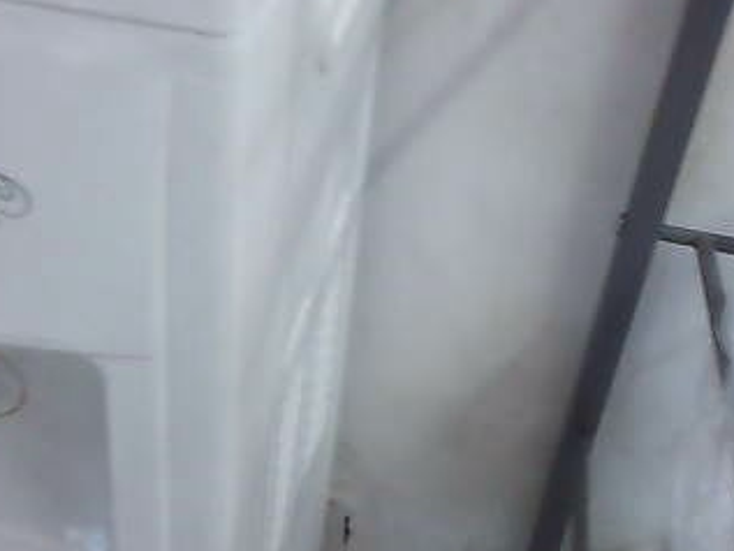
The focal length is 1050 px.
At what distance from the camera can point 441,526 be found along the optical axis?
792 millimetres

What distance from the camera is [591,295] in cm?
63.4

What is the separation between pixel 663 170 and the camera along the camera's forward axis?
1.825ft

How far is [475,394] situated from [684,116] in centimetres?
25.1

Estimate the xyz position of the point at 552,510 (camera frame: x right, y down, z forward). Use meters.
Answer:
(0.129, 0.163, 0.726)

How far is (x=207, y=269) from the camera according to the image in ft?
0.940

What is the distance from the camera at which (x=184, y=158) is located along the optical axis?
0.864 feet

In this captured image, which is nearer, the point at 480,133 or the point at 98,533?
the point at 98,533

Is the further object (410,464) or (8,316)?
(410,464)

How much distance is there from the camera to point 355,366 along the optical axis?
71.1 cm

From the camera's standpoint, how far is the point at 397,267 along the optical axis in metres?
0.654

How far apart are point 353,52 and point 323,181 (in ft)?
0.207

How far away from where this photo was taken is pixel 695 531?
1.565ft

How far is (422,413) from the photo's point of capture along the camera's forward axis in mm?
725

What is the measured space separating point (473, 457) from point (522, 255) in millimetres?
181

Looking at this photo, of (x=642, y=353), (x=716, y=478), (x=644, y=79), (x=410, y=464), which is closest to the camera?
(x=716, y=478)

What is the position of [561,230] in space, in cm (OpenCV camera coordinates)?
(11.4, -2.7, 61.3)

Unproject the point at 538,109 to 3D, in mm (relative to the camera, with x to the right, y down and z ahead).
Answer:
(94, -91, 570)

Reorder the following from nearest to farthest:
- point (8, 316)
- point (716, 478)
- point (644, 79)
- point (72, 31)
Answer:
point (72, 31)
point (8, 316)
point (716, 478)
point (644, 79)

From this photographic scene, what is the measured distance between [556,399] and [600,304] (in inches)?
3.74

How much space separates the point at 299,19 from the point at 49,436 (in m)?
0.181

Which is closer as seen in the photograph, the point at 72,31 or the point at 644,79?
the point at 72,31

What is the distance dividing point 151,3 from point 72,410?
186mm
